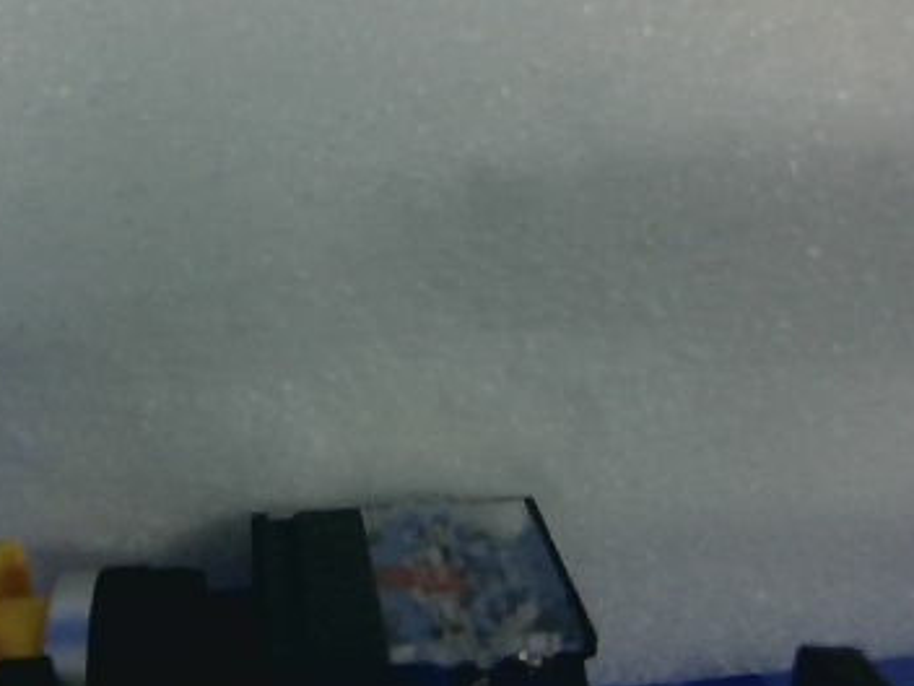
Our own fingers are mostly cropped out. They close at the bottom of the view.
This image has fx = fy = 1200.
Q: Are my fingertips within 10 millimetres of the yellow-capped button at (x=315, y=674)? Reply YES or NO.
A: NO
